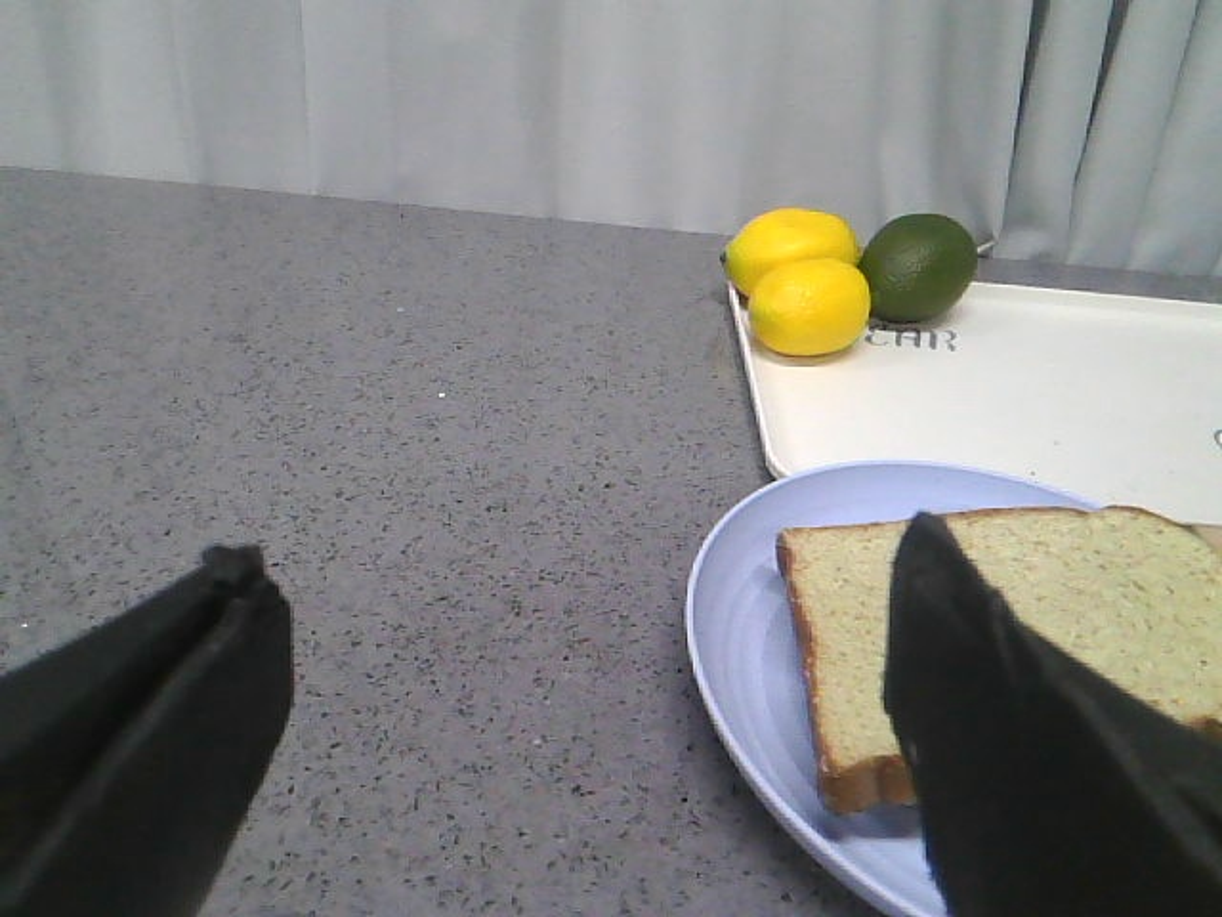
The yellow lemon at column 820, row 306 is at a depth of 20.7 inches.
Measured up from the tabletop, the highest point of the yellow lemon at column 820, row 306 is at 2.1 inches.
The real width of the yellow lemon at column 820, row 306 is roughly 2.7 inches.
